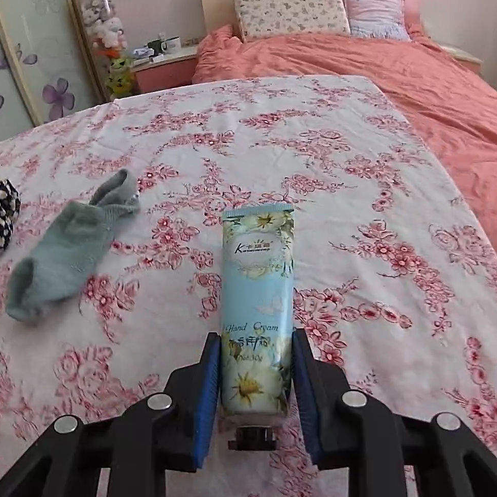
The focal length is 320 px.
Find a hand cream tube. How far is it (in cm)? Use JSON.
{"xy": [257, 236], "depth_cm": 12.2}
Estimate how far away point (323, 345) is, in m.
0.129
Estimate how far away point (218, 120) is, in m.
0.265
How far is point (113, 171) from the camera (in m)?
0.230
